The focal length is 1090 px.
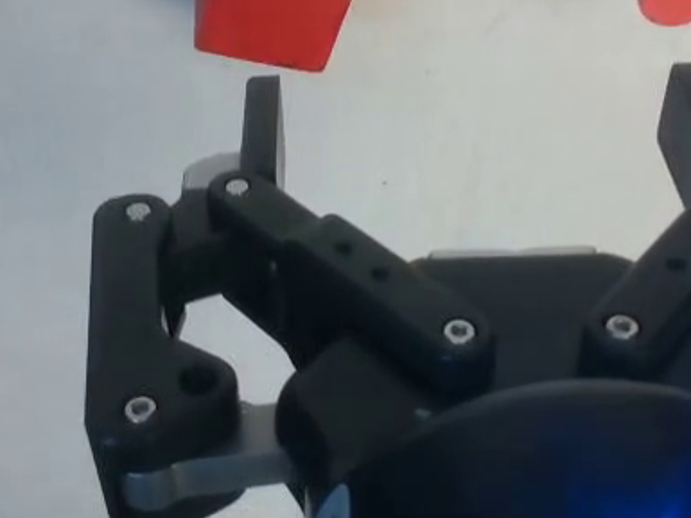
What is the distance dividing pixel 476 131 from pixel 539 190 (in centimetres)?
5.5

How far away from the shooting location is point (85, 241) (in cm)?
54.7

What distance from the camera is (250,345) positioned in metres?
0.62

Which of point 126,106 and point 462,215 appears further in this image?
point 462,215

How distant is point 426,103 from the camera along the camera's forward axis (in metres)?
0.49

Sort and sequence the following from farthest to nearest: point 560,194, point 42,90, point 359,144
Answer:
point 560,194 → point 359,144 → point 42,90

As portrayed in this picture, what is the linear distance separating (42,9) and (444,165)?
0.20 m

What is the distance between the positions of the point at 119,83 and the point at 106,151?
0.136 feet

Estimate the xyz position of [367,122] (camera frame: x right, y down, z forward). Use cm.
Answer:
(1.0, -6.3, 50.0)

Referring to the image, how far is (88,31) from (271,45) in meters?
0.09

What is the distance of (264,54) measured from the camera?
40.5cm

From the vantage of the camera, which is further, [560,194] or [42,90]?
[560,194]

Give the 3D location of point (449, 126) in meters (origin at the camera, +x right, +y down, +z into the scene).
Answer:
(0.048, -0.062, 0.506)

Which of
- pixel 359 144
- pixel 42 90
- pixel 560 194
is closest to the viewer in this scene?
pixel 42 90

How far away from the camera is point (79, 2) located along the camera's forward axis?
0.44 meters

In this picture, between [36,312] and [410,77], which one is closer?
[410,77]

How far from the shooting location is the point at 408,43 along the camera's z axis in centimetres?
46.9

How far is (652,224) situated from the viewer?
0.57 metres

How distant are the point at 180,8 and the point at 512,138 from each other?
0.17 m

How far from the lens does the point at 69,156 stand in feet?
1.65

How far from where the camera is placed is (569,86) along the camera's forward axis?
0.49m

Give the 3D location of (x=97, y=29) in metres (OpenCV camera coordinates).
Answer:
(-0.102, -0.095, 0.451)

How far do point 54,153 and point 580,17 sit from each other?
0.794ft
